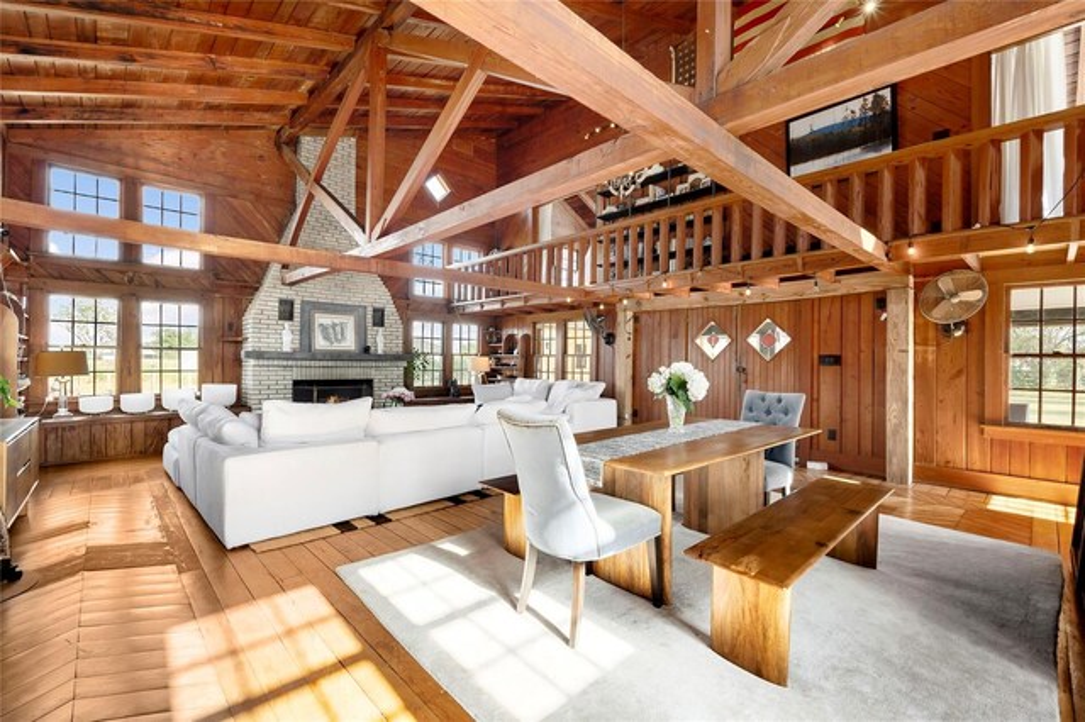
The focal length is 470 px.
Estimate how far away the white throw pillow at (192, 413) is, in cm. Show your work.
Opposite edges: (177, 407), (207, 407)
True size ≈ 26.9 cm
Size in the image = 207 − 177 = 30 px
Depth = focal length × true size ÷ size in the image = 470 × 26.9 ÷ 30 = 421.4 cm
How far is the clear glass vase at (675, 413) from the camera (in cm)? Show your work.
Opposite edges: (671, 396), (676, 432)
True size ≈ 27.5 cm
Size in the image = √((676 − 671)² + (432 − 396)²) = 36 px
Depth = focal length × true size ÷ size in the image = 470 × 27.5 ÷ 36 = 359.0 cm
